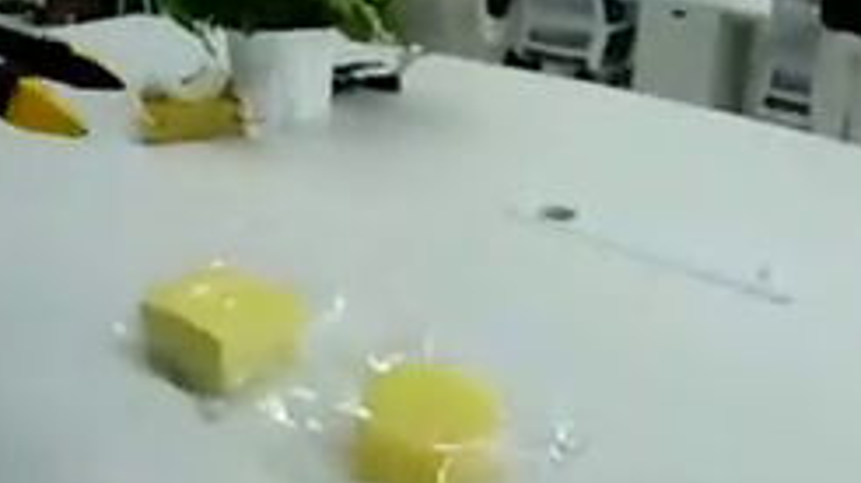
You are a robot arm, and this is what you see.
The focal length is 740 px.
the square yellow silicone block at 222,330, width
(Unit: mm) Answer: about 106 mm
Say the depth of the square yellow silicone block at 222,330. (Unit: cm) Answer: about 43.9 cm
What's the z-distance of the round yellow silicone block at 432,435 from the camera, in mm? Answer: about 355 mm
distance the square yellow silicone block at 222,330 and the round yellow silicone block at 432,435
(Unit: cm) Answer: about 15.1 cm
